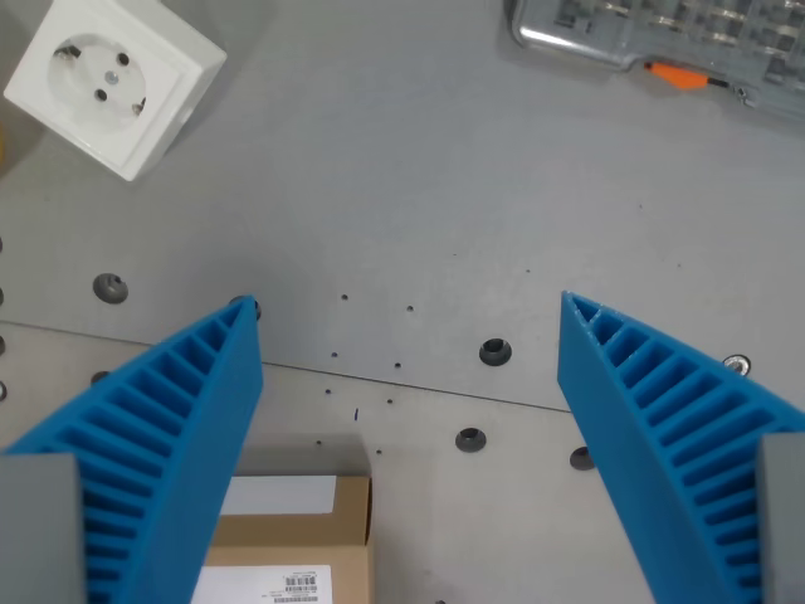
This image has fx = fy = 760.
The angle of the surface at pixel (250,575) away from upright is 89 deg.
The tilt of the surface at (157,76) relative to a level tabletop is 6 deg.
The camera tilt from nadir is 25 deg.
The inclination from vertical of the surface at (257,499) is 1 deg.
